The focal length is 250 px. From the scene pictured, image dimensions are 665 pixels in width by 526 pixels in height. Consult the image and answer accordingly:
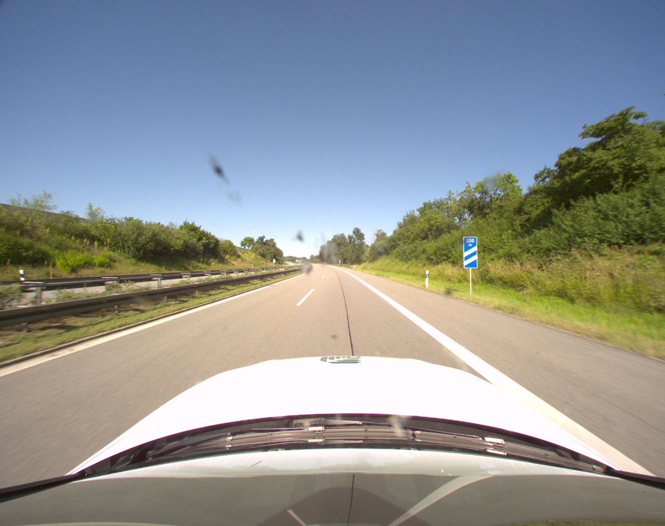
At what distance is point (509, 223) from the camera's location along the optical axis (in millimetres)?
18011

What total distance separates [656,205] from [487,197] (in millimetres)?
18232

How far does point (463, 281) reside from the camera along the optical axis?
16810 millimetres

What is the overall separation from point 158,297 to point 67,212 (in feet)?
93.0

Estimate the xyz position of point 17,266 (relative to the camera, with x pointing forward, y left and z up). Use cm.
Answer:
(1839, 2363, -38)

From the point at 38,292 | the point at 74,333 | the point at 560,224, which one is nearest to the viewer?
the point at 74,333

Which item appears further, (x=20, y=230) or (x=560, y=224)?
(x=20, y=230)

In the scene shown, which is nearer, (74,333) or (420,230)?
(74,333)

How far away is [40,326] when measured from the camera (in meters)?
5.36

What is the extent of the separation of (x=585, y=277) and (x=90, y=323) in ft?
49.5

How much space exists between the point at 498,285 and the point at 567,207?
18.1 feet

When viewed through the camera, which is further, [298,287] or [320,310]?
[298,287]

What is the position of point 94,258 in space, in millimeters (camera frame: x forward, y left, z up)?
(24527, 23919, 274)

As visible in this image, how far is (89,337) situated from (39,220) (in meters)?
29.0

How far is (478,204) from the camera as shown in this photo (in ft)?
87.0

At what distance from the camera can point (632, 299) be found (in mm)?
7270

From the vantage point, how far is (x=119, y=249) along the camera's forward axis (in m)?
29.3

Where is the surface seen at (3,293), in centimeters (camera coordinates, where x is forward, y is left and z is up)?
(512, 686, -65)

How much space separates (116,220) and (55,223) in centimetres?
539

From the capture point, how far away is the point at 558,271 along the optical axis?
9657 mm

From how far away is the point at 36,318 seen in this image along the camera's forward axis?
4855 mm

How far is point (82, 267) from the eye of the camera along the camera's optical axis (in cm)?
2294

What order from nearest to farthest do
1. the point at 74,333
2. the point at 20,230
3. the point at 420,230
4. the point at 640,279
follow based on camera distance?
1. the point at 74,333
2. the point at 640,279
3. the point at 20,230
4. the point at 420,230
